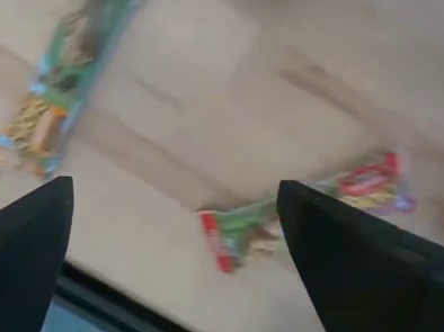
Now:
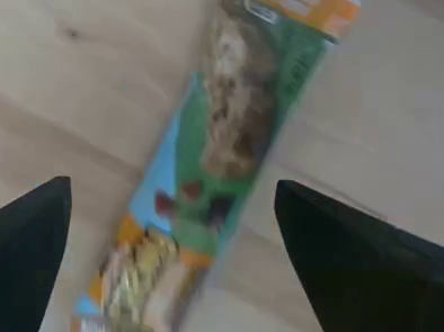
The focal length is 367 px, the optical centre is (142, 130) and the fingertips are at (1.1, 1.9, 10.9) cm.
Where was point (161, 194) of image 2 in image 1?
[43, 74]
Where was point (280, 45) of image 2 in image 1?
out of view
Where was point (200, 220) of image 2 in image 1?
[60, 88]
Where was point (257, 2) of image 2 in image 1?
out of view
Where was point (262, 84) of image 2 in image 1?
[95, 18]
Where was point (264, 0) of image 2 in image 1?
out of view
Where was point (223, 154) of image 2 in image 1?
[73, 52]
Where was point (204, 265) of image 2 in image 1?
[62, 115]
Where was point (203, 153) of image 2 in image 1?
[61, 51]
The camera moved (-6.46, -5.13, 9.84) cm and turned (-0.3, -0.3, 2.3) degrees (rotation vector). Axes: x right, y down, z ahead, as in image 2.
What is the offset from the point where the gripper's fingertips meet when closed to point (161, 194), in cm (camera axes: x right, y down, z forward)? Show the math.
In image 1: (43, 74)
Lens distortion: small
Corrected for the turn = (43, 74) rotated by (0.3, 0.3, -2.3) degrees = (43, 76)
Disparity in x = 43 - 161 = -118 px
Pixels from centre = 43 - 142 = -99 px
Depth = (focal length * move right - pixels from centre * move ahead) / disparity = (367 * (-6.46) - (-99) * 9.84) / (-118) = (-2370.82 - (-974.16)) / (-118) = -1396.66 / (-118) = 11.8 cm
Right of the camera = (x - centre x) * depth / focal length = (161 - 142) * 11.8 / 367 = 0.6 cm
Down from the camera = (y - centre y) * depth / focal length = (194 - 130) * 11.8 / 367 = 2.1 cm
From the fingertips = (right, down, depth) - fingertips = (0.6, 2.1, 11.8) - (1.1, 1.9, 10.9) = (-0.5, 0.2, 0.9) cm
Between the fingers? maybe
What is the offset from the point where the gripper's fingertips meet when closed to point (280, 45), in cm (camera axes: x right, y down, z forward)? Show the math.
In image 1: out of view, so can't triangulate
Depth ~ 10.8 cm
Right of the camera = (x - centre x) * depth / focal length = (280 - 142) * 10.8 / 367 = 4.1 cm
Down from the camera = (y - centre y) * depth / focal length = (45 - 130) * 10.8 / 367 = -2.5 cm
From the fingertips = (right, down, depth) - fingertips = (4.1, -2.5, 10.8) - (1.1, 1.9, 10.9) = (3.0, -4.4, -0.1) cm
Between the fingers? no
